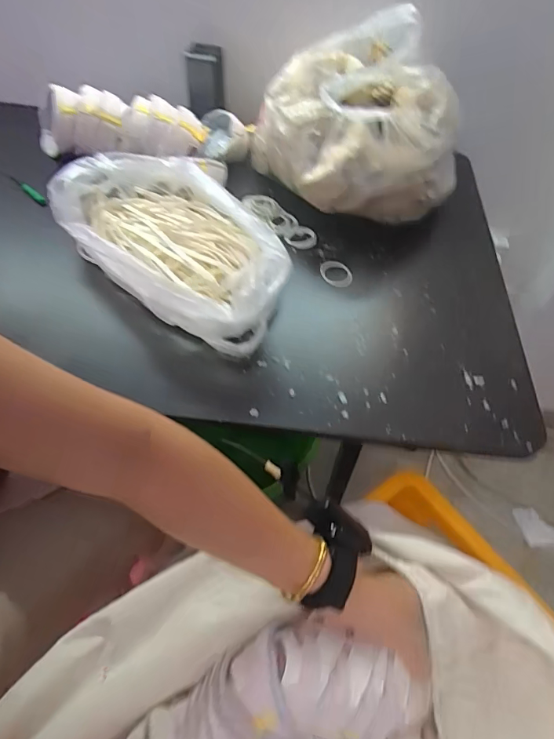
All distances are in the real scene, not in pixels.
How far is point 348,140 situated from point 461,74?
432 mm

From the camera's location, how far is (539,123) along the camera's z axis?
99.0 centimetres

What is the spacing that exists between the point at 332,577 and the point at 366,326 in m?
0.31

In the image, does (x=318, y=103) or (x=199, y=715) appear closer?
(x=199, y=715)

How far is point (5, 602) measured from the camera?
49.8 centimetres

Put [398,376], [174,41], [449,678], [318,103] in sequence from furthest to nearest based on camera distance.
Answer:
[174,41]
[318,103]
[398,376]
[449,678]

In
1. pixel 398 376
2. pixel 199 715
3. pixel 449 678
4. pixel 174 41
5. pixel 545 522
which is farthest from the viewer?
pixel 545 522

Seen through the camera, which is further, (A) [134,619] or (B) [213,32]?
(B) [213,32]

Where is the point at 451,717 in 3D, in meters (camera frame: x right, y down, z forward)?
(0.163, 0.325, 0.431)

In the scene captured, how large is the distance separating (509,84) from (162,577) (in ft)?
3.35

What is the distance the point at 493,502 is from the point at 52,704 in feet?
4.00

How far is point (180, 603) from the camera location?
47.6cm

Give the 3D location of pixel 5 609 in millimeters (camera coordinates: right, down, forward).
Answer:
(-293, 259, 498)

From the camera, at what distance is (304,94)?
0.69m

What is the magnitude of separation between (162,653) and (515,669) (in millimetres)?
348

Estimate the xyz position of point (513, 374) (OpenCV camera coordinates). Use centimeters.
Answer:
(28.2, 0.6, 55.0)

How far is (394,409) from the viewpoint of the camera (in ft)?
1.69

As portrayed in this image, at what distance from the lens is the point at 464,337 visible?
0.58 metres

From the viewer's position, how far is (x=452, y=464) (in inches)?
53.98

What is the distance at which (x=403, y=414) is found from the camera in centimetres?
50.8

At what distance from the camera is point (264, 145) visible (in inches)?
28.81

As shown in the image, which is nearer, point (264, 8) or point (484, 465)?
point (264, 8)

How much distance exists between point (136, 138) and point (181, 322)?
1.281 feet
